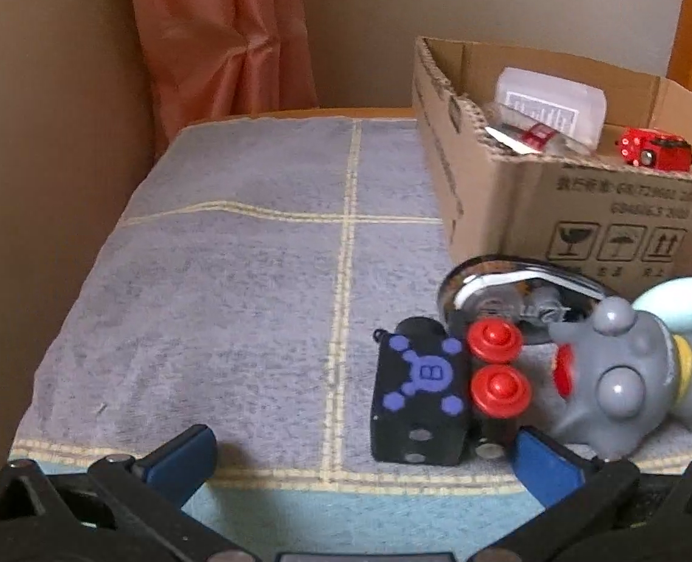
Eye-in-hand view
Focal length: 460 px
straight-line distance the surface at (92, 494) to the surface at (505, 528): 11.7 cm
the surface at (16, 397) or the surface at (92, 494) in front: the surface at (92, 494)
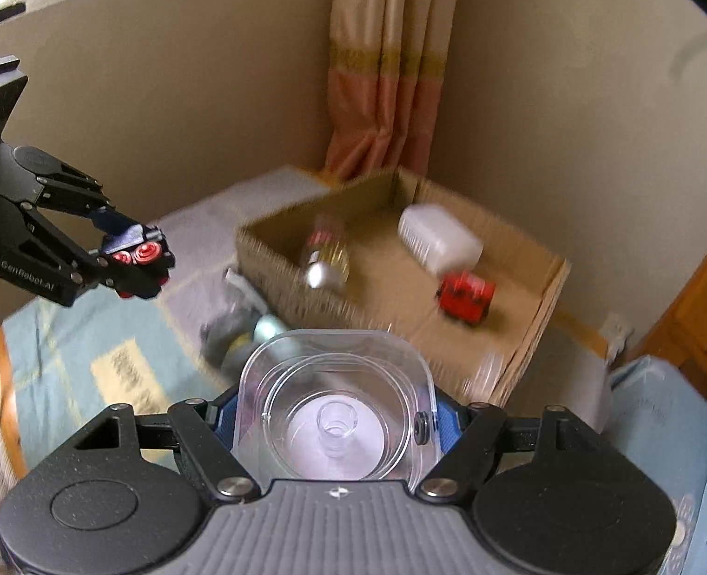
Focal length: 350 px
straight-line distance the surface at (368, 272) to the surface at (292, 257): 8.1 cm
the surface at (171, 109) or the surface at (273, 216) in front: the surface at (273, 216)
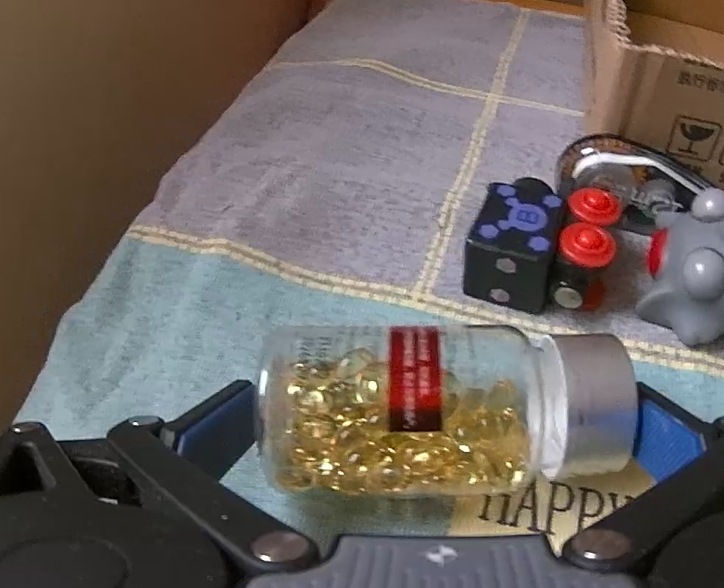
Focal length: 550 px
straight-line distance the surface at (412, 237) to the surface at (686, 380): 11.5 cm
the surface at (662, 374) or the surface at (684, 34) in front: the surface at (662, 374)
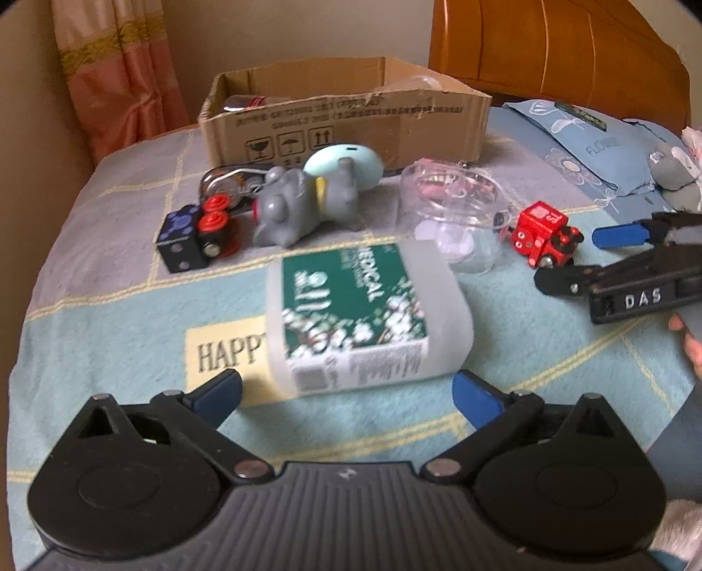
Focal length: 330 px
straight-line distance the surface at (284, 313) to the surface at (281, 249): 9.1 cm
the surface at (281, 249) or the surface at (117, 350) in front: the surface at (117, 350)
